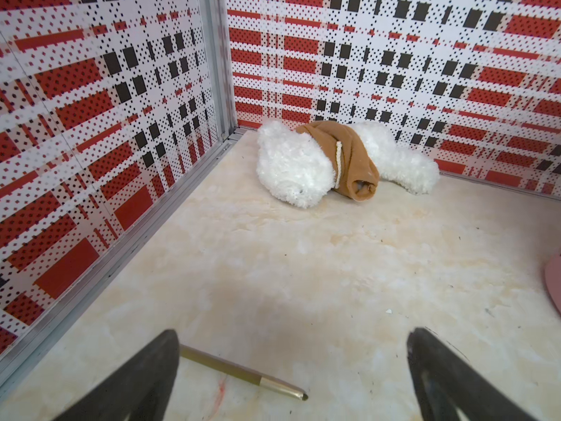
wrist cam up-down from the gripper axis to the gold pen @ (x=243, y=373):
down by 5.6 inches
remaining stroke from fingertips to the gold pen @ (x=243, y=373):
2.8 inches
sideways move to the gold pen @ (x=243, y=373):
left by 1.8 inches
